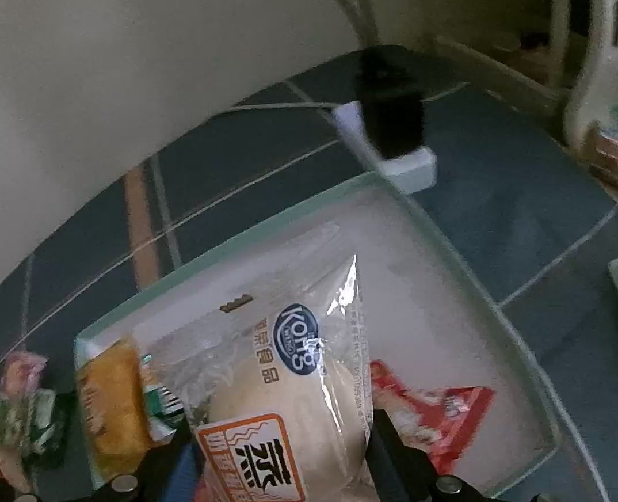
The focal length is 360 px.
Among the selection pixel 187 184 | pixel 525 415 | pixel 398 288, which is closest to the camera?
pixel 525 415

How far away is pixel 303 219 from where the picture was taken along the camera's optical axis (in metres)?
0.271

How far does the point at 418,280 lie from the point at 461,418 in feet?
0.349

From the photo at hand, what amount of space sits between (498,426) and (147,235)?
1.138 ft

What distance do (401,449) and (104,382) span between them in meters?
0.207

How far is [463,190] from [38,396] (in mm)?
422

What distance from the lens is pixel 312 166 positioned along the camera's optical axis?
0.328m

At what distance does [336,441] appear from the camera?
0.300 feet

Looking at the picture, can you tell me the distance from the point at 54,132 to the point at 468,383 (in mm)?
493

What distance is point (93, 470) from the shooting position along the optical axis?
0.592ft

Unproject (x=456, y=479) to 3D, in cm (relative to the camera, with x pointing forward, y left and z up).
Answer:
(6.7, -3.8, -5.4)

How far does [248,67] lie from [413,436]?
0.441 m

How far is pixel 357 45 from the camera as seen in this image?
1.470 feet

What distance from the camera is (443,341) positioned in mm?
205

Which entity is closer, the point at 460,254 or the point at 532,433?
the point at 532,433

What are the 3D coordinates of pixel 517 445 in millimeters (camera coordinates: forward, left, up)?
(154, -124, -103)

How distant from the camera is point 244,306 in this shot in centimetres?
10.2

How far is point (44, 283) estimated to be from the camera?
1.164ft

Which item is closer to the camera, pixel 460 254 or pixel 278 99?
pixel 460 254

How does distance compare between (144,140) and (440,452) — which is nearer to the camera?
(440,452)

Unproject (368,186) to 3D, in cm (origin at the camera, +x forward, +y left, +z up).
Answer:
(27.2, -4.7, 5.1)

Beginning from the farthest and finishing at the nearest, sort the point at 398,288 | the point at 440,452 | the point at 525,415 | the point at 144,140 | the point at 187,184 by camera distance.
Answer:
the point at 144,140
the point at 187,184
the point at 398,288
the point at 525,415
the point at 440,452

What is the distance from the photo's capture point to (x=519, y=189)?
0.260 meters
